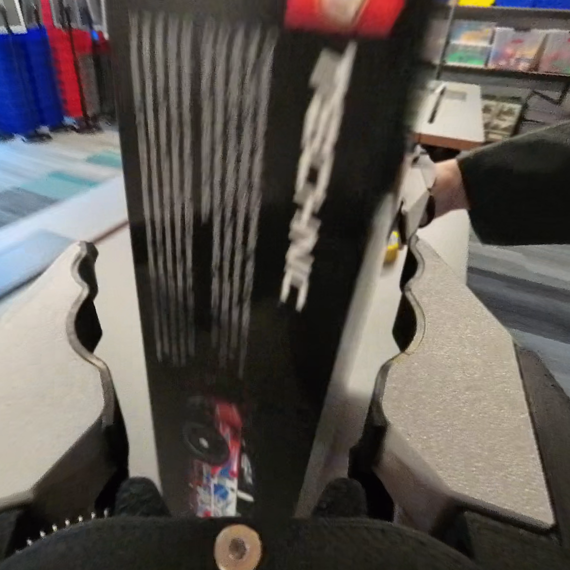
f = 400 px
### Which has the larger distance to the camera, the surface at column 337, row 98 or the surface at column 134, row 433? Reply in plain English.
The more distant is the surface at column 134, row 433.

### Distance between the surface at column 134, row 433 and the tall black cardboard box at pixel column 238, row 154 please
Reply in plain English.
Looks like 37.2 centimeters.

### Pick the farther one: the surface at column 116, row 12 or the surface at column 433, row 155. Reply in plain English.
That would be the surface at column 433, row 155.

### Does the camera see the tall black cardboard box at pixel column 238, row 154 at a greater distance than the surface at column 545, row 433? Return a boolean.
True

### What's the z-distance of the surface at column 116, row 513 from the camera? Reply in plain English.
Its depth is about 5.7 centimeters.

### Find the depth of the surface at column 337, row 116. Reply in plain English.
Roughly 8.8 centimeters.

### I'm wondering how far the surface at column 545, row 433 is from the surface at column 116, row 12. Reply in plain English.
~12.4 centimeters

